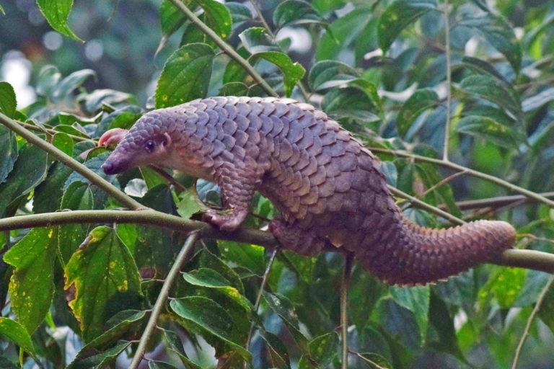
[INFO] longest side of the green leaf located at (100, 281): 0.14 m
[INFO] the green leaf located at (100, 281) depth value: 1.28 m
[INFO] the green leaf located at (100, 281) width across: 0.10 m
